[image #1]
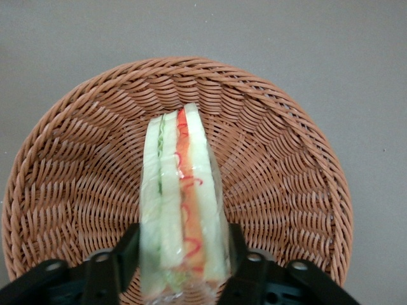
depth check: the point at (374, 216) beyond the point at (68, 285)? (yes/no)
Yes.
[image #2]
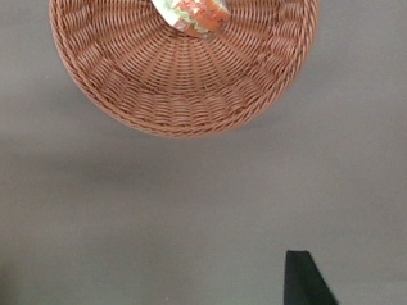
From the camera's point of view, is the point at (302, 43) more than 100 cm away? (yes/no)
No.
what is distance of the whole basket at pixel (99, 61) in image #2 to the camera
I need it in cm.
About 57.9 cm from the camera.
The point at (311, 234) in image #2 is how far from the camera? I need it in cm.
Approximately 70.3 cm.
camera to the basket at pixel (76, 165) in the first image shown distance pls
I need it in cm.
Depth: 23.8 cm.
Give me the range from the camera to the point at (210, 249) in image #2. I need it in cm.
70.6 cm.
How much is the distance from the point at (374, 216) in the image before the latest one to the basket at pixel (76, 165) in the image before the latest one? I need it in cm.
That's roughly 31.1 cm.
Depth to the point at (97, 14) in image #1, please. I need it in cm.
It's roughly 24.5 cm from the lens.
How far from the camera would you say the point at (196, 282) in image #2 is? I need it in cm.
Looks like 72.5 cm.
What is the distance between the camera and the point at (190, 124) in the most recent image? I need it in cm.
Roughly 58.7 cm.
